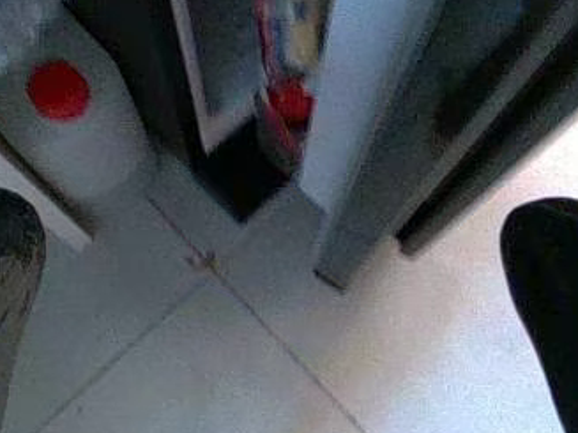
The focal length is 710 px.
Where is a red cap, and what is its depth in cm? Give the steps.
Pixel: (59, 92)
Opposite edges: (37, 66), (79, 117)
Span in pixels = √((79 - 37)² + (117 - 66)²) = 66 px
Real span ≈ 5.2 cm
Depth = focal length · real span / span in pixels = 710 · 5.2 / 66 = 55.9 cm
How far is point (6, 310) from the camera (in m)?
0.087
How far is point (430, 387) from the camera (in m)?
0.668
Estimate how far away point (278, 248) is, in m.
0.718
